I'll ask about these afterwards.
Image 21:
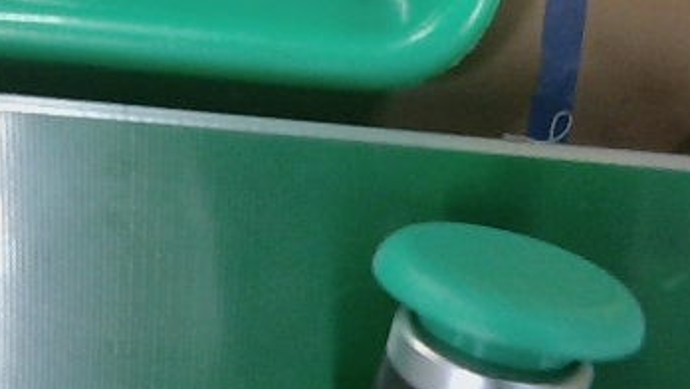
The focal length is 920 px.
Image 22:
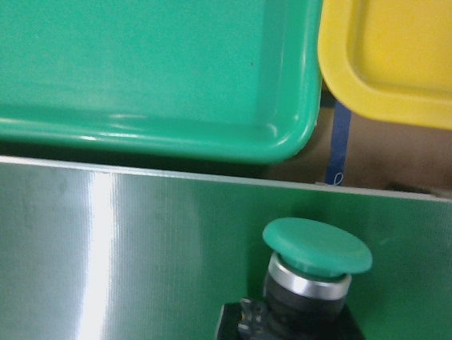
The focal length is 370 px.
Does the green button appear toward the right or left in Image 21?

right

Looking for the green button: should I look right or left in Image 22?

right

